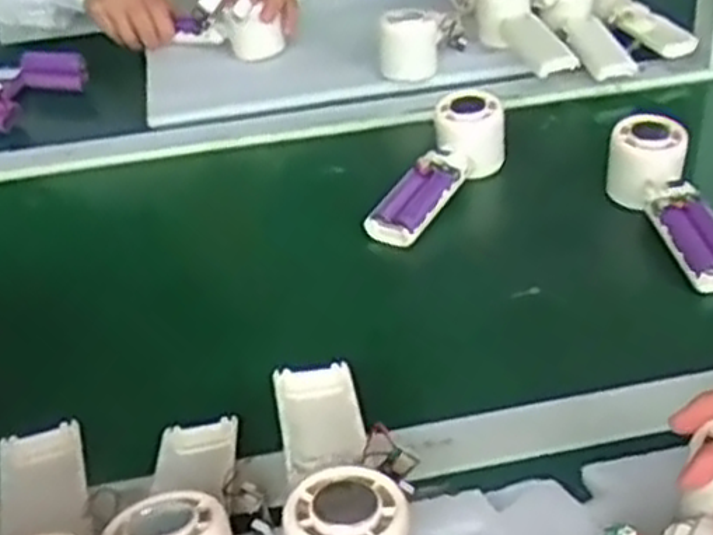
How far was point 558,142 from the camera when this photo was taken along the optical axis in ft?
2.793

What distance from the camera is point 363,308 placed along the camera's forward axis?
69.2 cm

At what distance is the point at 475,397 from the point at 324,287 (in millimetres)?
135

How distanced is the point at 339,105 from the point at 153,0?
243 mm

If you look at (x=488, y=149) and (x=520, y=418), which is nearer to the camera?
(x=520, y=418)

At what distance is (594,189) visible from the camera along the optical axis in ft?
2.531

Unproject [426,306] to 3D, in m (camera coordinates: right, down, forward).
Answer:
(0.049, 0.027, 0.686)

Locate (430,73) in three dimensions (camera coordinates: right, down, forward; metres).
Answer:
(0.072, -0.186, 0.945)

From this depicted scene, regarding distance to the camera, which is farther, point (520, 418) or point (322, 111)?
point (322, 111)

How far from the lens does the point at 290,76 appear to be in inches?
40.58

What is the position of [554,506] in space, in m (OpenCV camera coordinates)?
(0.101, 0.122, 0.495)

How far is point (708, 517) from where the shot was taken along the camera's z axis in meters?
0.434

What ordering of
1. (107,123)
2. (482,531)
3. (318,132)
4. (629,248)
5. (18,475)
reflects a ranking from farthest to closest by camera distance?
(107,123) > (318,132) > (629,248) > (18,475) > (482,531)

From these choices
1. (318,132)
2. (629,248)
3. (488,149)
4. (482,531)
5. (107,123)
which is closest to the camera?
(482,531)

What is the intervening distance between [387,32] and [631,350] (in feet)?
1.409

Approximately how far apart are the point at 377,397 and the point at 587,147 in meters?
0.306

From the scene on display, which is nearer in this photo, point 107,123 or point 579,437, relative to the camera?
point 579,437

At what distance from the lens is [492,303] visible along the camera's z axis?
66.9cm

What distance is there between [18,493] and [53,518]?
1.41 inches

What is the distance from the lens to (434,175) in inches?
29.99

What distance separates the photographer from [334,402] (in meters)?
0.548

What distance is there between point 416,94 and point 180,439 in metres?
0.456

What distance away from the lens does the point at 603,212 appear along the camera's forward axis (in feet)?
2.490
